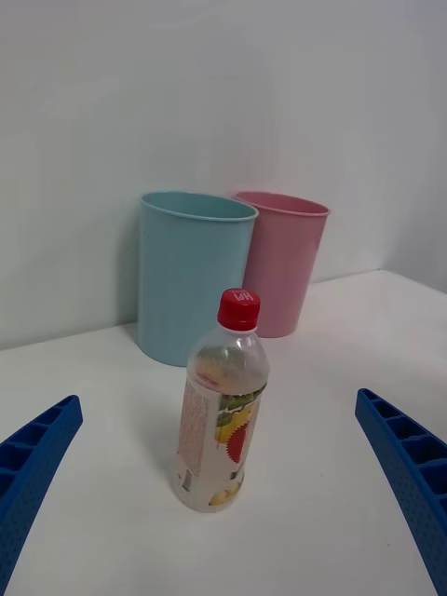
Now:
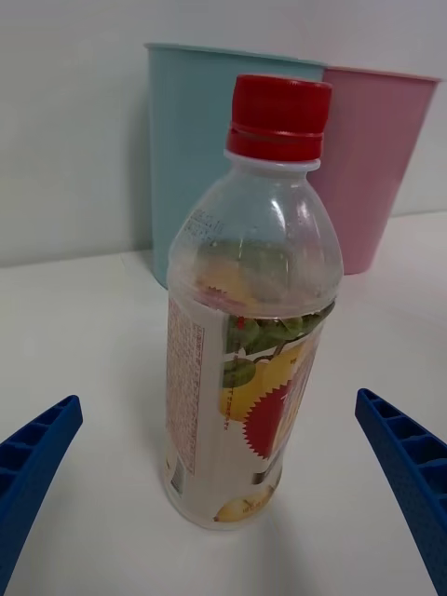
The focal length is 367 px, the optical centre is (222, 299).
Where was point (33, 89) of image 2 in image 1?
[55, 221]
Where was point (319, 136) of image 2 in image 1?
[255, 319]
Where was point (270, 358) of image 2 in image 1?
[239, 411]
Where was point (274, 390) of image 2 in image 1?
[241, 426]
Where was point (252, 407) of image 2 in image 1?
[231, 435]
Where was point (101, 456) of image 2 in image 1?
[132, 478]
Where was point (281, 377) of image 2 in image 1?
[244, 419]
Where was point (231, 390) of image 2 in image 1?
[220, 428]
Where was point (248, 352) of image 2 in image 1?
[229, 409]
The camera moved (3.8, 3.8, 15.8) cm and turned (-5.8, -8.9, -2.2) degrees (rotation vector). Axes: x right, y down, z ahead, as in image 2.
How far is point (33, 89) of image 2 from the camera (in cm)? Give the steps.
In image 1: (55, 221)
Lens distortion: small
Corrected for the turn = (55, 221) rotated by (5.8, 8.9, 2.2) degrees = (120, 181)
Disparity in y = 181 - 89 = 92 px
Pixels from centre = 181 - 299 = -118 px
Depth = (focal length · move down - pixels from centre · move ahead) / disparity = (367 · 3.8 - (-118) · 15.8) / 92 = (1394.6 - (-1864.4)) / 92 = 3259 / 92 = 35.4 cm
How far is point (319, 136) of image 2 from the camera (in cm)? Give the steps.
In image 1: (255, 319)
Lens distortion: small
Corrected for the turn = (255, 319) rotated by (5.8, 8.9, 2.2) degrees = (314, 284)
Disparity in y = 284 - 136 = 148 px
Pixels from centre = 284 - 299 = -15 px
Depth = (focal length · move down - pixels from centre · move ahead) / disparity = (367 · 3.8 - (-15) · 15.8) / 148 = (1394.6 - (-237)) / 148 = 1631.6 / 148 = 11.0 cm
